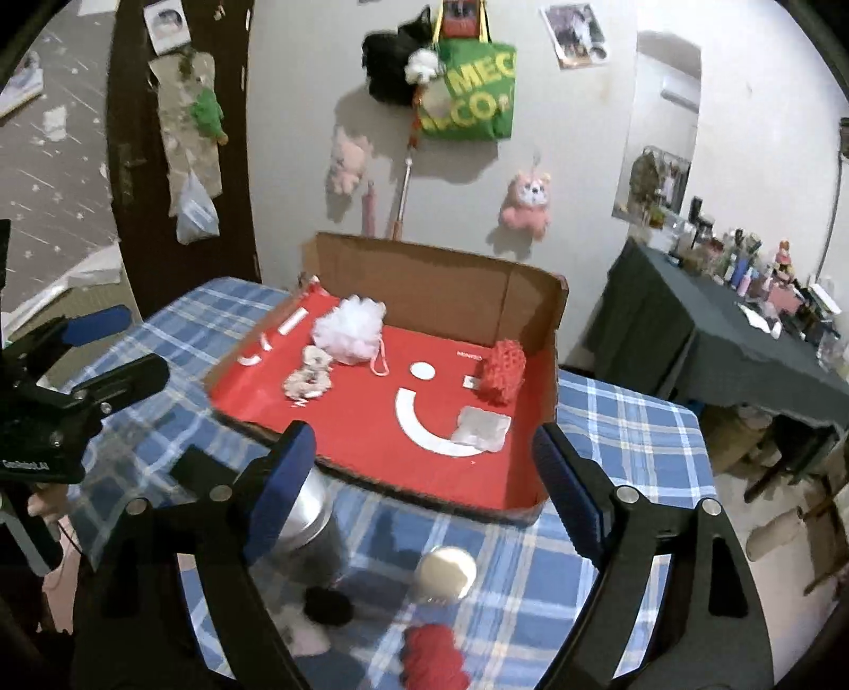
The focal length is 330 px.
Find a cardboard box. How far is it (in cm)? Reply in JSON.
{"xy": [424, 276], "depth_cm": 44.1}
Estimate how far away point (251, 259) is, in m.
1.674
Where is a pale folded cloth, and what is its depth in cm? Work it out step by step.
Position in the image: (480, 429)
Endpoints: (456, 421), (505, 437)
Size in the image = √((505 - 456)² + (437 - 421)²) = 52 px
Actual size ≈ 5.7 cm
Distance from the camera = focal length · actual size / size in the image = 330 · 5.7 / 52 = 36.2 cm
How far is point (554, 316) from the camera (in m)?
0.398
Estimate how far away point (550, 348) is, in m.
0.382
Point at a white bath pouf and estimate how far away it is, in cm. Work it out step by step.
Position in the image: (348, 331)
Endpoints: (346, 364), (365, 299)
Size in the image = √((365 - 346)² + (364 - 299)²) = 68 px
Actual size ≈ 8.8 cm
Distance from the camera = focal length · actual size / size in the image = 330 · 8.8 / 68 = 42.7 cm
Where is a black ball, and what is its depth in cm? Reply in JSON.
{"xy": [329, 605], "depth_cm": 17.4}
